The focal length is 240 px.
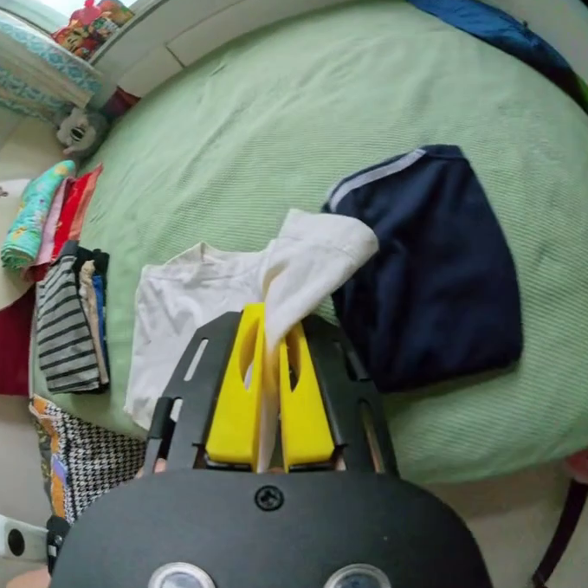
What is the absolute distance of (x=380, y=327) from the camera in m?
0.240

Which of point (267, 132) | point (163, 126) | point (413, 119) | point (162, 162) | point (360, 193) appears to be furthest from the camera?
point (163, 126)

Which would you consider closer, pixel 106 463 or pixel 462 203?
pixel 462 203

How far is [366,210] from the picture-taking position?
0.274 metres

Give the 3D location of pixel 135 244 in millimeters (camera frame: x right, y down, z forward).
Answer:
(-411, -137, 546)

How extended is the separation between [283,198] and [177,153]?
0.460 meters

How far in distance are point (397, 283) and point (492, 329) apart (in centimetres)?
12.6

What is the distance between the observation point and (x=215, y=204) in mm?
464

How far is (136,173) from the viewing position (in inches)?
26.84

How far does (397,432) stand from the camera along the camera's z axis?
0.851ft

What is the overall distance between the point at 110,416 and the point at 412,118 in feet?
3.222

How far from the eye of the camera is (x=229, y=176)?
46.4 cm

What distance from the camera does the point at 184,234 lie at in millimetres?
476

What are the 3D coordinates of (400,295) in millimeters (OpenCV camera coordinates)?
(115, 0, 247)

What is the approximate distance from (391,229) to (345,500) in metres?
0.268

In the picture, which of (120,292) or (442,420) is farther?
(120,292)

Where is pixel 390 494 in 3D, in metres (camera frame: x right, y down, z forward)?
(0.024, 0.046, 0.042)

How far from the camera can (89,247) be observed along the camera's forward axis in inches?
27.88

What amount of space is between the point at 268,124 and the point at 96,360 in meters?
0.701

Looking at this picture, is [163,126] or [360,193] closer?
[360,193]

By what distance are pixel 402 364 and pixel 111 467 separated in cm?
118.8

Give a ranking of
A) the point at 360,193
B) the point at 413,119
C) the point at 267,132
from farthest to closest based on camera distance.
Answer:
the point at 267,132 → the point at 413,119 → the point at 360,193

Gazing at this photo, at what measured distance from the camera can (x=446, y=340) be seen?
238mm
